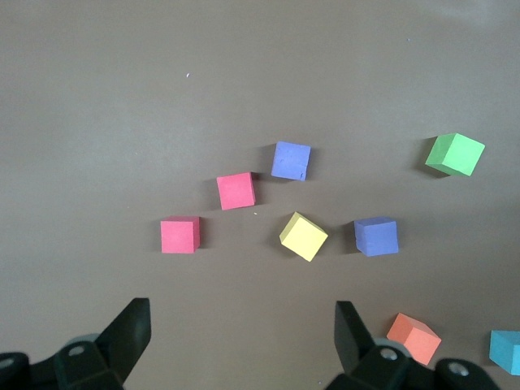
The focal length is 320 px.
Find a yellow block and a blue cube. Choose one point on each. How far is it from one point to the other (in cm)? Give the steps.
Yellow block: at (302, 236), depth ≈ 57.1 cm
Blue cube: at (376, 233), depth ≈ 57.3 cm
Offset across the image ≈ 13.5 cm
Depth offset = 57.3 - 57.1 = 0.2 cm
Distance = sqrt(offset across the image^2 + depth offset^2) = sqrt(13.5^2 + 0.2^2) = 13.5 cm
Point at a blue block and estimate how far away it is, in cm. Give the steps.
Position in the image: (291, 156)
Opposite edges: (273, 158), (307, 163)
Span in pixels = sqrt((307 - 273)^2 + (163 - 158)^2) = 34 px
Physical span ≈ 6.0 cm
Depth = focal length * physical span / span in pixels = 320 * 6.0 / 34 = 56.5 cm
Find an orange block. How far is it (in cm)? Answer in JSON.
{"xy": [409, 331], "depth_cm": 59.8}
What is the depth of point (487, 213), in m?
0.629
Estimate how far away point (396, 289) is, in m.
0.646
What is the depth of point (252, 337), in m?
0.656
